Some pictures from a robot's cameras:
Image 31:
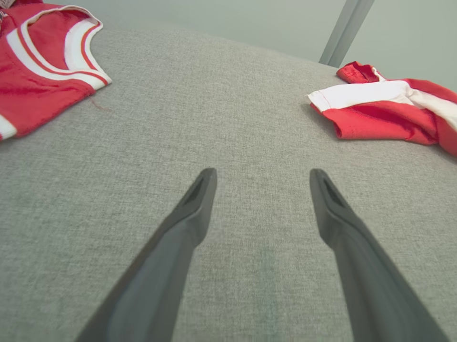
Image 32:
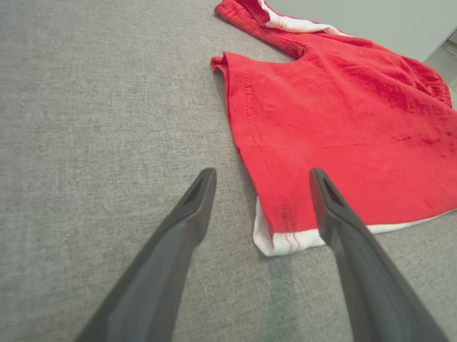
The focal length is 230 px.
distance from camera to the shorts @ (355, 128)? Around 18.4 cm.
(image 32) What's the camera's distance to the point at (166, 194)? Around 11.5 cm.
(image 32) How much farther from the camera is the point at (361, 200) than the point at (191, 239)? Around 7.1 cm.
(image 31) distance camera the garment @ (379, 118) Around 23.1 cm.
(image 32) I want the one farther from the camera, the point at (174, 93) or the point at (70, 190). The point at (174, 93).
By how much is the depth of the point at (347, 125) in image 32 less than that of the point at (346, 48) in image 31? 44.4 cm.
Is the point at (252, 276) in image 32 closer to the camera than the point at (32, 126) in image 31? Yes.
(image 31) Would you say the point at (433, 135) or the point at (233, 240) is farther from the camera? The point at (433, 135).
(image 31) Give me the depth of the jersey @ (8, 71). Around 19.4 cm.
